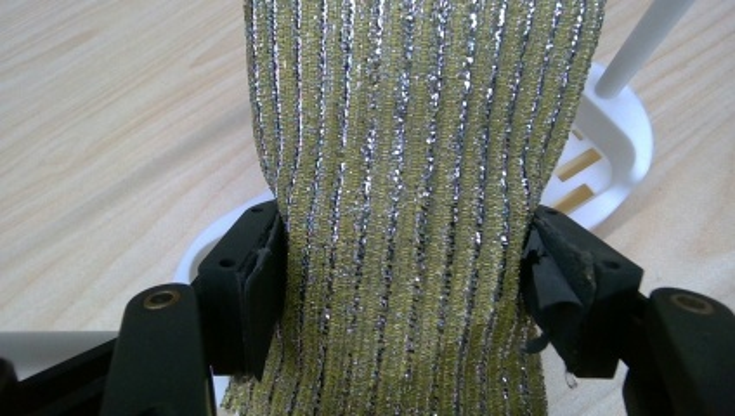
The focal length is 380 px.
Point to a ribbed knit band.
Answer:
(408,189)

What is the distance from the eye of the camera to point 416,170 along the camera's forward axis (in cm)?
8.0

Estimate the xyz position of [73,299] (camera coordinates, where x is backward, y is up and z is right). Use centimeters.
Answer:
(-15.4, -3.7, -12.1)

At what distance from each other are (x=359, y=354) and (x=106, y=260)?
0.129 meters

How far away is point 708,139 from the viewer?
0.141m

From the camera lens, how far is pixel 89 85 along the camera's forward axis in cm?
18.7

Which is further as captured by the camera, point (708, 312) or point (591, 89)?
point (591, 89)

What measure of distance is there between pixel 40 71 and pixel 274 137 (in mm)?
193

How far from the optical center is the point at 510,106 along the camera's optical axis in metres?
0.076

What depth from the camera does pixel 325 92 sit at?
0.079 m

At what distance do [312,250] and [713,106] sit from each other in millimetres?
164

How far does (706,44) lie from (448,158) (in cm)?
15.2

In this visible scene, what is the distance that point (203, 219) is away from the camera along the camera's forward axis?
15.7 cm

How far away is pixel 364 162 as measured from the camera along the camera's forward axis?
8.1 cm

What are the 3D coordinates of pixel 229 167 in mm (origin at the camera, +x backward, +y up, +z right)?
(-163, 18, -60)

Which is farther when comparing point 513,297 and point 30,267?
point 30,267

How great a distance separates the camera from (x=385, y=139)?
79 mm

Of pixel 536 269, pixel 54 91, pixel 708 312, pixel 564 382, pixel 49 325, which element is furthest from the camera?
pixel 54 91
